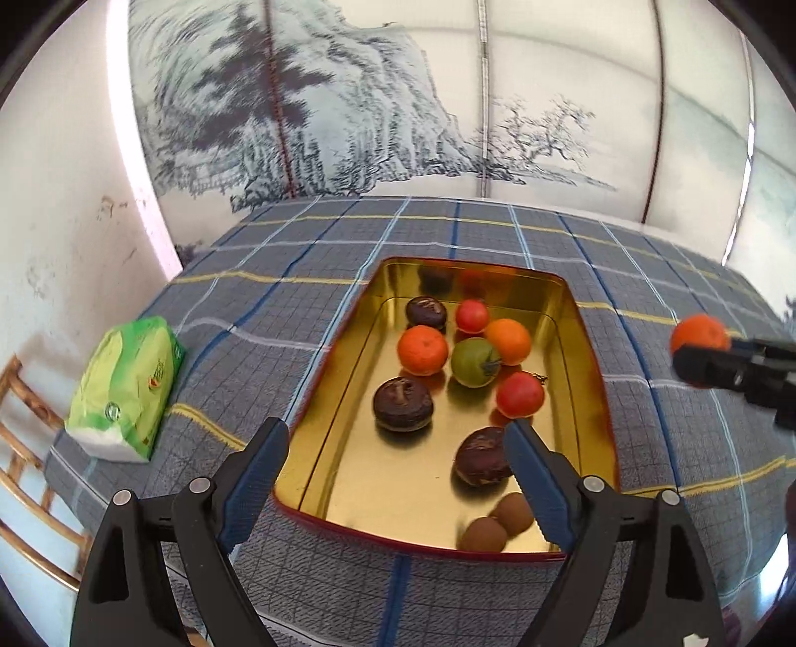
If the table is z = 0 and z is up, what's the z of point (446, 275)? It's 1.3 inches up.
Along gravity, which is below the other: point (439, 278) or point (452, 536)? It's point (452, 536).
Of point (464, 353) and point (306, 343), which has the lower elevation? Point (306, 343) is lower.
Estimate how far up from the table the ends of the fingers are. I'd estimate 2.8 inches.
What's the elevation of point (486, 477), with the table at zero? It's 0.9 inches up.
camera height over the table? It's 7.3 inches up.
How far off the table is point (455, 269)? It's 1.6 inches up.
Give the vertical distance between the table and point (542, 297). Its height is 0.9 inches.
